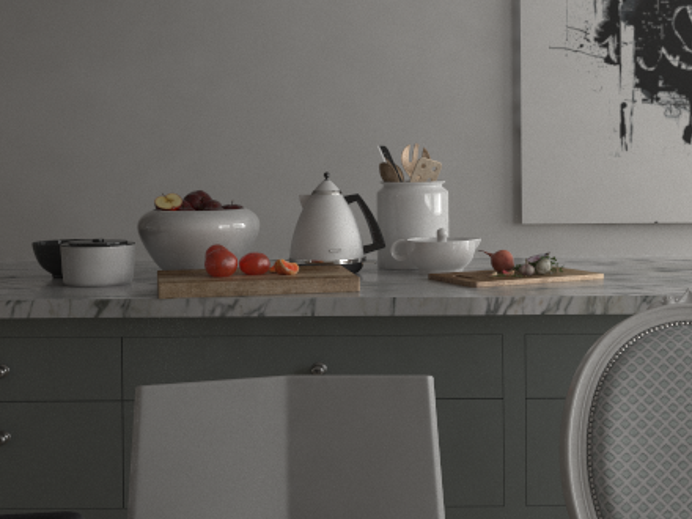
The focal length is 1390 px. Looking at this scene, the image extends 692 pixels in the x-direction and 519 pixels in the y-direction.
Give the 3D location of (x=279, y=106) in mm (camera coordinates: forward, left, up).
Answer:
(4743, 225, 519)

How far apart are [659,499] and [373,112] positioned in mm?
3059

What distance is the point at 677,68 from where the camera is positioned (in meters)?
4.53

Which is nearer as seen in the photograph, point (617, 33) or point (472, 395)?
point (472, 395)

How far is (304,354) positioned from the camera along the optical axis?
9.54 ft

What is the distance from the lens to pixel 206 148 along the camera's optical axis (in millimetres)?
4786

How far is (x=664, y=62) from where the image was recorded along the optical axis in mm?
4532

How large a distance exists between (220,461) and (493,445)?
3.96 ft

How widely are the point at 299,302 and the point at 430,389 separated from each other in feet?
3.47

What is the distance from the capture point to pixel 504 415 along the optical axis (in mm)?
2868

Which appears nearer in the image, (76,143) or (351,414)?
(351,414)

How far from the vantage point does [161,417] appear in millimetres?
1750

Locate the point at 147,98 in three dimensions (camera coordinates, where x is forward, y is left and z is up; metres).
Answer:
(4.79, 0.67, 0.55)

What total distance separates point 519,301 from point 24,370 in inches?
40.6

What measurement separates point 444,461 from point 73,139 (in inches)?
94.2

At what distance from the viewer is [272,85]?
474 cm

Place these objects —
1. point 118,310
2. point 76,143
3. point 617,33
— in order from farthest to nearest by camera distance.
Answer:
point 76,143 > point 617,33 > point 118,310

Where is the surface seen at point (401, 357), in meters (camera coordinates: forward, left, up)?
(2.88, -0.12, -0.20)

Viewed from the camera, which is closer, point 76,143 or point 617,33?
point 617,33

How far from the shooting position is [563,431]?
1.80 m

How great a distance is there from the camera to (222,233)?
3.14 metres

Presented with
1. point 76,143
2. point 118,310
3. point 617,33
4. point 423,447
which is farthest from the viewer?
point 76,143

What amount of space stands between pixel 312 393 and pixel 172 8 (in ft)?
10.5
